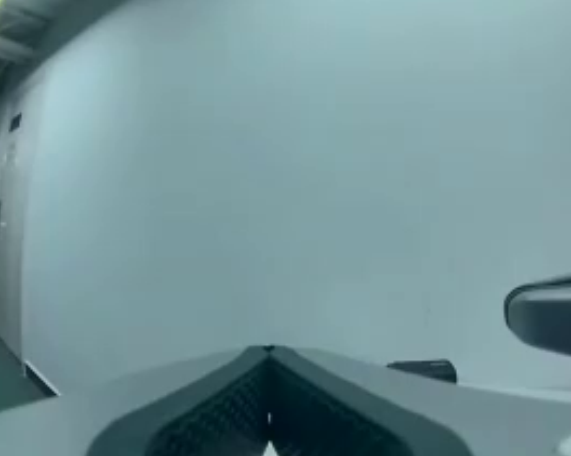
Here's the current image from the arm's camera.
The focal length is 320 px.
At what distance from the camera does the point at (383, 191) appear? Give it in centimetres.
It's about 70.2cm away.

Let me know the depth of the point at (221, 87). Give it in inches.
The depth is 37.3in.

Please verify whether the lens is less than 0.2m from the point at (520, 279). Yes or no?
no

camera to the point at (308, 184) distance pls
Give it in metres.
That's 0.795m.

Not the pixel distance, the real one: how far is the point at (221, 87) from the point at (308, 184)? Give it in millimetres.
They're about 447mm apart.

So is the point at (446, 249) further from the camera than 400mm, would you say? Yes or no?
yes

